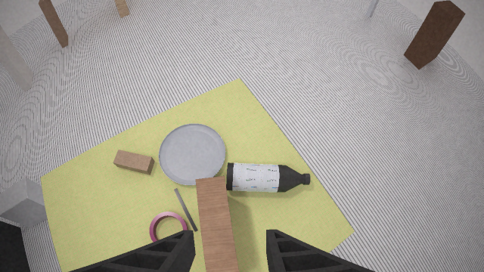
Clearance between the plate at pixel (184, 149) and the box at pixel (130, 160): 15 mm
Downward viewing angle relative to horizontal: 61 degrees
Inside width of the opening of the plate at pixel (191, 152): 184 mm
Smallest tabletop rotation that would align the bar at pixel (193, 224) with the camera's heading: 34 degrees
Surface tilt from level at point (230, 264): 0 degrees
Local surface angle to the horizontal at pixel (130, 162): 1 degree
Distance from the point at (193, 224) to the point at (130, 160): 244 mm
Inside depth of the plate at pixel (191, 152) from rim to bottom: 12 mm
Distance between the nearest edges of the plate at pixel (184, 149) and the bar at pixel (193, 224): 14 mm
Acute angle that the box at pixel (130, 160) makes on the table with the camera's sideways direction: 10 degrees
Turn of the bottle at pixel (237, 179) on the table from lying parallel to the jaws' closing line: 3 degrees
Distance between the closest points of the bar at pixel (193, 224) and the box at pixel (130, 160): 82 mm
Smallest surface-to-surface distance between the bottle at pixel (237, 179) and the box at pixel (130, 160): 208 mm
